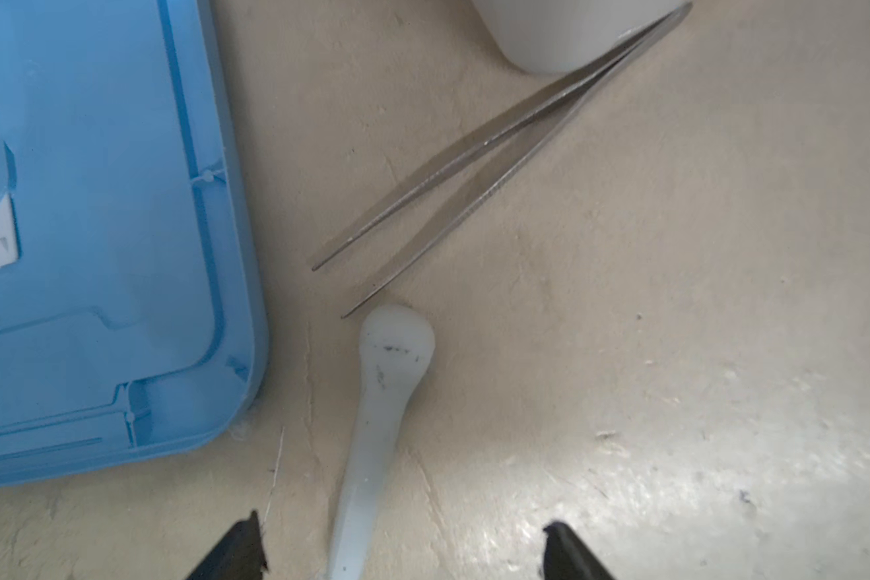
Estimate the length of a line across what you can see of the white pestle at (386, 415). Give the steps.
Real span ≈ 9.0 cm
Opposite edges: (364, 570), (402, 306)
Span in the image = √((402 - 364)² + (570 - 306)²) = 267 px
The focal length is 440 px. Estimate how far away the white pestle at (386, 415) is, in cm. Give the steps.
Depth = focal length · real span / span in the image = 440 · 9.0 / 267 = 14.8 cm
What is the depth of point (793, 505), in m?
0.133
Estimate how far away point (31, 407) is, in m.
0.193
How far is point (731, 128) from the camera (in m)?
0.134
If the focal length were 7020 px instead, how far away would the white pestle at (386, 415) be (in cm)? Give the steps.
Depth = focal length · real span / span in the image = 7020 · 9.0 / 267 = 236.6 cm
